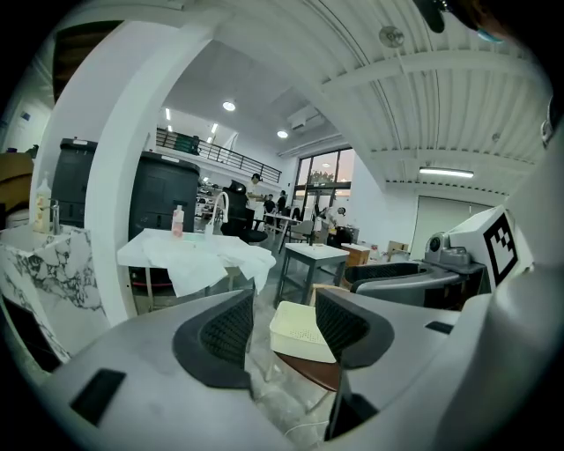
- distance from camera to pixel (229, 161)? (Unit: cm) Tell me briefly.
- The camera sees pixel (229, 161) at a depth of 578.9 centimetres.
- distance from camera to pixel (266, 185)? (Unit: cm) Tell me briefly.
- The camera sees pixel (266, 185) at a depth of 699.6 centimetres.
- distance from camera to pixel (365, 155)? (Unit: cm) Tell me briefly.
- The camera sees pixel (365, 155) at a depth of 236.5 centimetres.
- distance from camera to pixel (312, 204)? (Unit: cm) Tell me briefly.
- The camera sees pixel (312, 204) at a depth of 640.2 centimetres.
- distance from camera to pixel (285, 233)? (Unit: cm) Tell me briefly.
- The camera sees pixel (285, 233) at a depth of 260.0 centimetres.
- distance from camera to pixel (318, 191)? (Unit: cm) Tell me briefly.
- The camera sees pixel (318, 191) at a depth of 623.0 centimetres.
